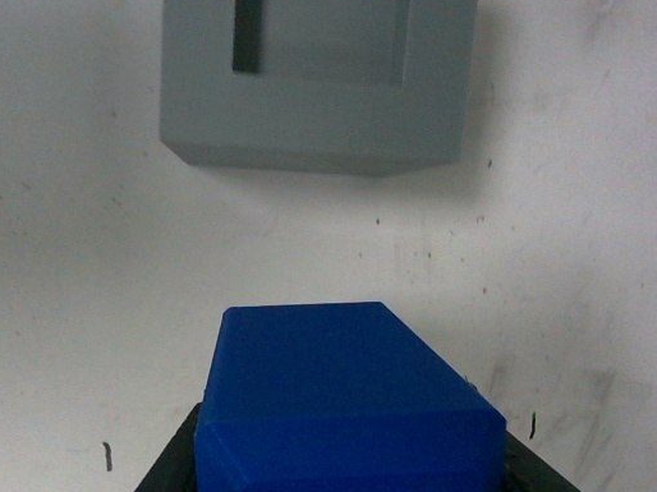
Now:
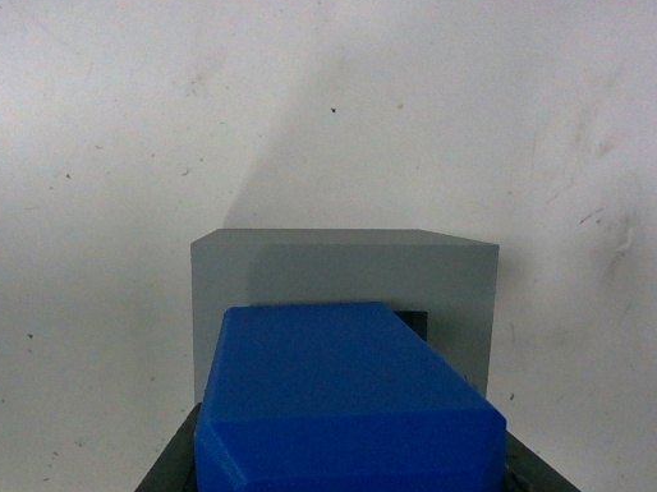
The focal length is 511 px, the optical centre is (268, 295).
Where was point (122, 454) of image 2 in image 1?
[74, 199]
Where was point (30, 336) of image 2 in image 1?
out of view
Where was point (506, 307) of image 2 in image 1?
[482, 62]
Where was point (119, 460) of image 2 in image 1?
[70, 206]
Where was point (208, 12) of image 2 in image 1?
out of view
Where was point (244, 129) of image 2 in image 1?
out of view
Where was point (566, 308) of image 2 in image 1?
[540, 69]
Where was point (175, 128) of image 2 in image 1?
out of view
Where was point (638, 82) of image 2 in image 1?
out of view
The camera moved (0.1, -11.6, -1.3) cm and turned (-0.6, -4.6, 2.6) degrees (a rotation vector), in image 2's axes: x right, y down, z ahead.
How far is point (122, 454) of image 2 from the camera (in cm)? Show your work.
Same point in image 1: (74, 199)
Lens distortion: small
Without the rotation = (74, 199) rotated by (0.6, 4.6, -2.6) degrees = (115, 204)
Shift in y = 204 - 454 = -250 px
Pixels from centre = 204 - 295 = -91 px
Depth = (focal length * move down - pixels from centre * move ahead) / shift = (511 * (-11.6) - (-91) * (-1.3)) / (-250) = (-5927.6 - 118.3) / (-250) = -6045.9 / (-250) = 24.2 cm
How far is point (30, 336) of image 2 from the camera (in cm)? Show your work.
Same point in image 1: out of view, so can't triangulate
Depth by eye: about 22.9 cm
